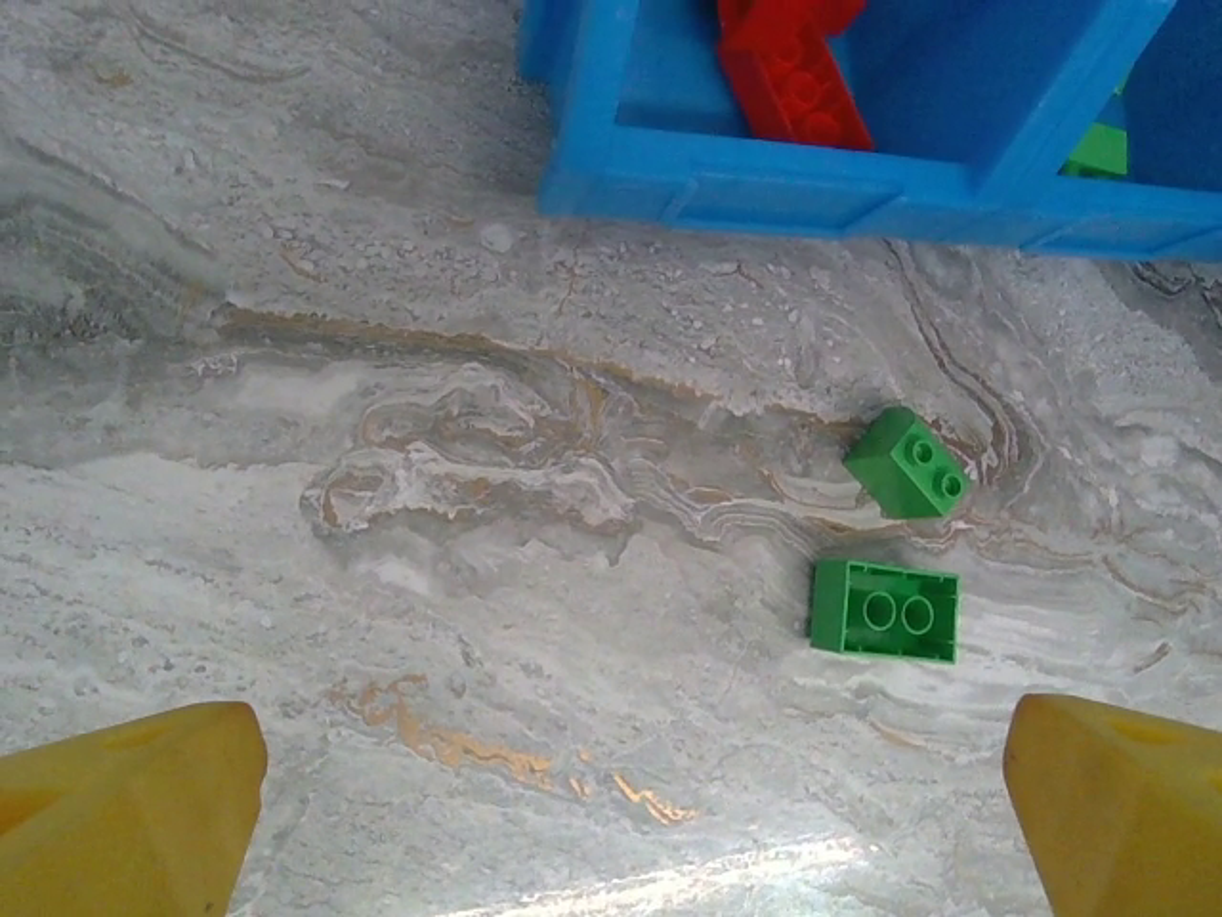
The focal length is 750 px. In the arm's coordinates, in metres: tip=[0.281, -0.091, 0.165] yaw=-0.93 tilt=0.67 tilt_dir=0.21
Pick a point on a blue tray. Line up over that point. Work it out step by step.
Blue tray: pixel (978, 94)
Where the gripper would land: (479, 643)
Error right in the image ≈ 0.147 m
Error up in the image ≈ 0.174 m
Image right, in the arm's axes = (cos(yaw), sin(yaw)) = (cos(-0.93), sin(-0.93)) = (0.598, -0.802)
Image up, in the arm's axes = (-sin(yaw), cos(yaw)) = (0.802, 0.598)
Move = error right · image right + error up · image up = 0.147 · (0.598, -0.802) + 0.174 · (0.802, 0.598) = (0.227, -0.014) m
Goal = tip + move = (0.281, -0.091) + (0.227, -0.014) = (0.508, -0.105) m
Length of the move = √(0.227² + (-0.014)²) = 0.227 m
Lined up before moving (within 0.02 m)? 0.227 ≥ 0.02, so no
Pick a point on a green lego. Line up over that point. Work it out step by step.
Green lego: pixel (871, 610)
Where the gripper would land: (479, 643)
Error right in the image ≈ 0.136 m
Error up in the image ≈ 0.008 m
Image right, in the arm's axes = (cos(yaw), sin(yaw)) = (cos(-0.93), sin(-0.93)) = (0.598, -0.802)
Image up, in the arm's axes = (-sin(yaw), cos(yaw)) = (0.802, 0.598)
Move = error right · image right + error up · image up = 0.136 · (0.598, -0.802) + 0.008 · (0.802, 0.598) = (0.088, -0.104) m
Goal = tip + move = (0.281, -0.091) + (0.088, -0.104) = (0.369, -0.195) m
Length of the move = √(0.088² + (-0.104)²) = 0.136 m
Lined up before moving (within 0.02 m)? 0.136 ≥ 0.02, so no
